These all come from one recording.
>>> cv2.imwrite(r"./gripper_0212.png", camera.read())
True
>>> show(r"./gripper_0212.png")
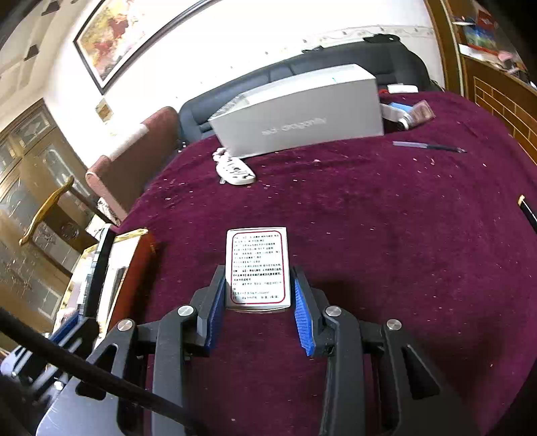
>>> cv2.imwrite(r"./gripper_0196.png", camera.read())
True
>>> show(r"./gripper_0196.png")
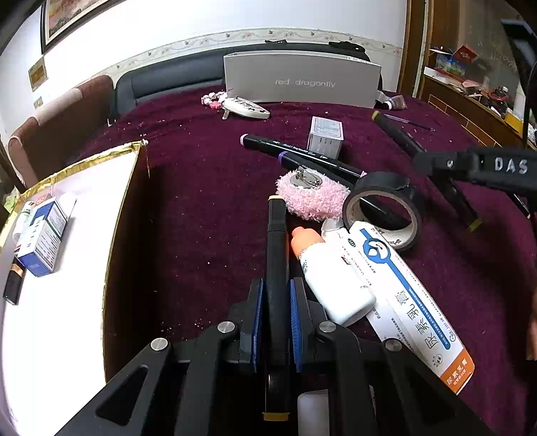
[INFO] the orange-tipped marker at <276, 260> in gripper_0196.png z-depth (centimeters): 12
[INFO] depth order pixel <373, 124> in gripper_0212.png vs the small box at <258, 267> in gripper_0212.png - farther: pixel <373, 124> in gripper_0212.png
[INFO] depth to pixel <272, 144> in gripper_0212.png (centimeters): 34
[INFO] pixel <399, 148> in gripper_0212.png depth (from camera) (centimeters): 23
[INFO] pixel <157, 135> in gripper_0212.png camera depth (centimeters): 141
